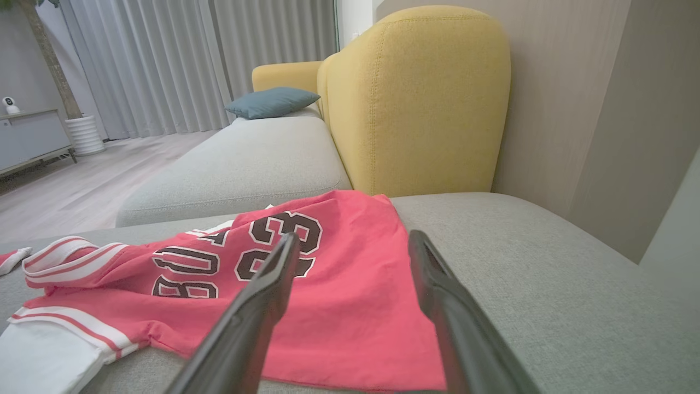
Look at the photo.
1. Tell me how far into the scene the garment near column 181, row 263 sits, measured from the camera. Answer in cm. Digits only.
24.5
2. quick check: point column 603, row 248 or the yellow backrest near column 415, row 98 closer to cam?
point column 603, row 248
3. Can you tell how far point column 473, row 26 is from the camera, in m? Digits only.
0.473
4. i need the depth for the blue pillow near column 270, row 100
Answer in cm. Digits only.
159.3
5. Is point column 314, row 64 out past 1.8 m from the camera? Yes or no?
yes
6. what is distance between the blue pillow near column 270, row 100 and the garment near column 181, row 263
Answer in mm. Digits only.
1570
